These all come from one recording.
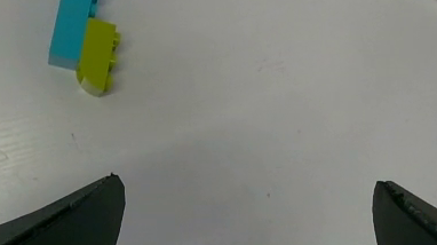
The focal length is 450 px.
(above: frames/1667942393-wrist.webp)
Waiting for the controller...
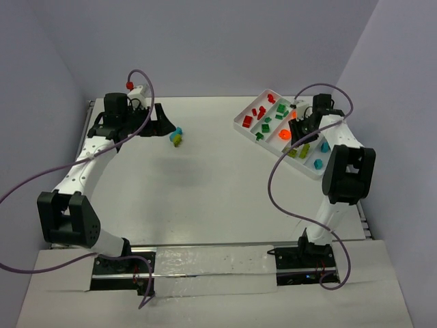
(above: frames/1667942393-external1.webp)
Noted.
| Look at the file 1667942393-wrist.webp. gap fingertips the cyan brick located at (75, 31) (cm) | 21.1 |
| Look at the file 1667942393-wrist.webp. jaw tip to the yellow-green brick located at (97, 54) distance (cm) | 20.2 |
